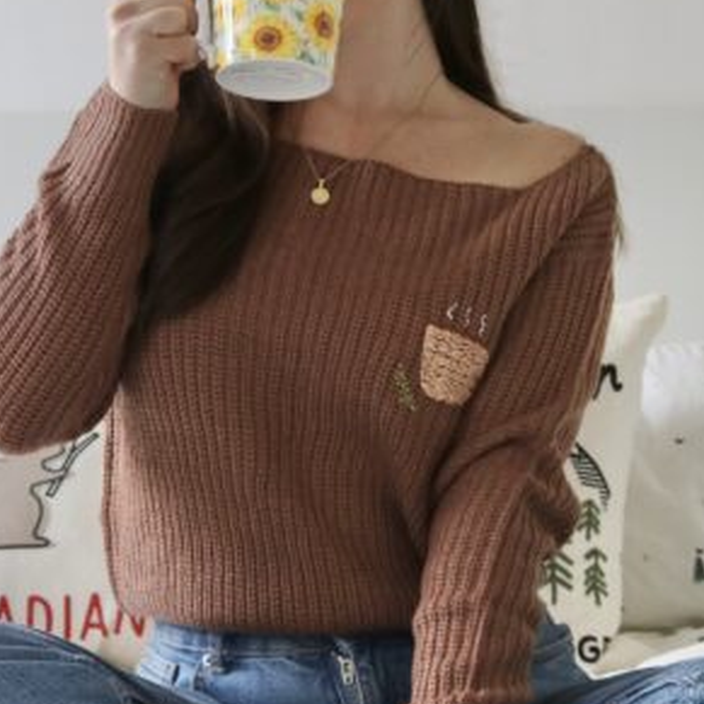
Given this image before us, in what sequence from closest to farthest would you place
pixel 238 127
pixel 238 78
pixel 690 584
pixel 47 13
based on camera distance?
pixel 238 78, pixel 238 127, pixel 690 584, pixel 47 13

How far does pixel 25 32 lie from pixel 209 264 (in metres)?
1.05

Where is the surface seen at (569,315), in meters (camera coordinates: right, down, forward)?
(0.14, -0.02, 1.32)

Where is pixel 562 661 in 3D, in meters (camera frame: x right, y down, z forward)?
(0.13, 0.20, 1.32)

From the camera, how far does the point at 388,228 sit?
1343 millimetres

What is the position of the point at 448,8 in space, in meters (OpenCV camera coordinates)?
(0.07, -0.25, 1.47)

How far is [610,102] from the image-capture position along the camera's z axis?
89.8 inches

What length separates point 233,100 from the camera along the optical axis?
1.39m

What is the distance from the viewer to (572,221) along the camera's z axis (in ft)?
4.42

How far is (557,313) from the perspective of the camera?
1.32m

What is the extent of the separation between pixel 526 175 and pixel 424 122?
0.32ft

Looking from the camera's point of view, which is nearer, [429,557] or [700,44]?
[429,557]

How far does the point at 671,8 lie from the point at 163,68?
1.15 metres

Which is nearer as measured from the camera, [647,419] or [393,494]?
[393,494]

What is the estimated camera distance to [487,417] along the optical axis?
1.29m

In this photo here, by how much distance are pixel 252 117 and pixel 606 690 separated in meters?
0.45

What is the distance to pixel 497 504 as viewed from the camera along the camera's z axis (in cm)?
124

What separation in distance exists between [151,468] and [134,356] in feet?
0.24

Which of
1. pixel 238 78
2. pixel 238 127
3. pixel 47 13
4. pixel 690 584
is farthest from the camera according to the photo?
pixel 47 13

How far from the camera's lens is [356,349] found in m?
1.29

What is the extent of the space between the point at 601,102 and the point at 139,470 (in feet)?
3.62

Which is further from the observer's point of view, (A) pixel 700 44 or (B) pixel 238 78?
(A) pixel 700 44

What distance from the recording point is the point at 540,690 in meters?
1.27
